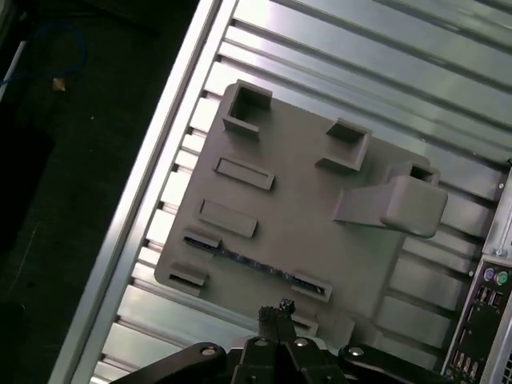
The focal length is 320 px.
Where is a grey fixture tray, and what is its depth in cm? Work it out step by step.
Position in the image: (286, 183)
Edge pixels: (191, 178), (396, 257)
Apparent size = √((396 − 191)² + (257 − 178)²) = 220 px
True size ≈ 21.4 cm
Depth = focal length × true size ÷ apparent size = 320 × 21.4 ÷ 220 = 31.1 cm
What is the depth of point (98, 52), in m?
1.136
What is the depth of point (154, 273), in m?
0.305
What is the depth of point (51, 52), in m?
1.134
